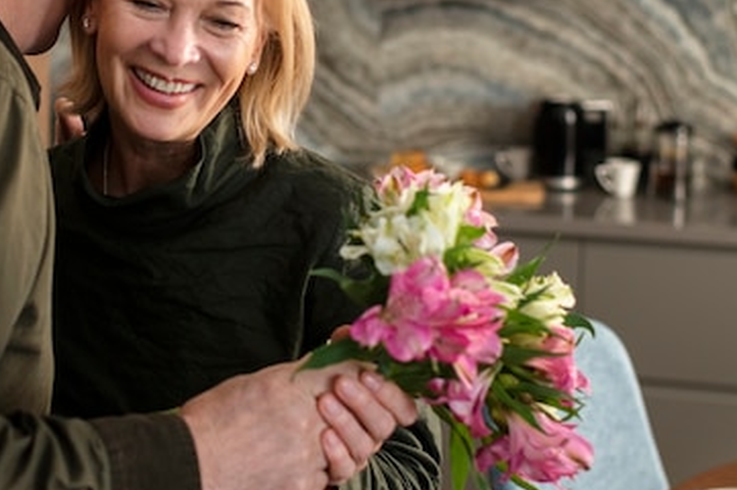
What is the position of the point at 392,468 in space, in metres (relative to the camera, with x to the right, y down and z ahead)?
(0.03, 0.25, 1.97)

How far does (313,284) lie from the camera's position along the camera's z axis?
1963 millimetres

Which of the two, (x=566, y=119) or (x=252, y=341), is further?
(x=566, y=119)

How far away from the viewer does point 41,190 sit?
141 cm

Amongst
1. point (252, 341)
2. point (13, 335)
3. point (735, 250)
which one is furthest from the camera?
point (735, 250)

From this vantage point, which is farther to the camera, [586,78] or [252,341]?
[586,78]

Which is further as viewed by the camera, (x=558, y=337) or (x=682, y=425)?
(x=682, y=425)

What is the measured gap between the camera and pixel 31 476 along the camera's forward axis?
1.35 meters

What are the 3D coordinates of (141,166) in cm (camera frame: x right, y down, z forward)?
(-27, -9, 205)

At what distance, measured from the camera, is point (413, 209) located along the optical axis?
1.60 meters

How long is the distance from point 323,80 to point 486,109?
1.65 ft

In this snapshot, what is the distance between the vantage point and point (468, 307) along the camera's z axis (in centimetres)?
154

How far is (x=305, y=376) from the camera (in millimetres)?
1591

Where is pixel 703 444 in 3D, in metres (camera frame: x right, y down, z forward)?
(0.87, 0.51, 4.56)

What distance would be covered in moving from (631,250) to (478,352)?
3029 millimetres

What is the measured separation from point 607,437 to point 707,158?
236 cm

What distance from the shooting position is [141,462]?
142 centimetres

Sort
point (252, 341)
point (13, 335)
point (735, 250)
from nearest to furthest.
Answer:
1. point (13, 335)
2. point (252, 341)
3. point (735, 250)

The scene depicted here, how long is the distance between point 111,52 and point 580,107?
320 centimetres

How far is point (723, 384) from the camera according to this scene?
14.9 feet

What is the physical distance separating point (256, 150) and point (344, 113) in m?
3.28

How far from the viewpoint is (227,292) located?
1.98 m

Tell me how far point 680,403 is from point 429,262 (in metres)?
3.13
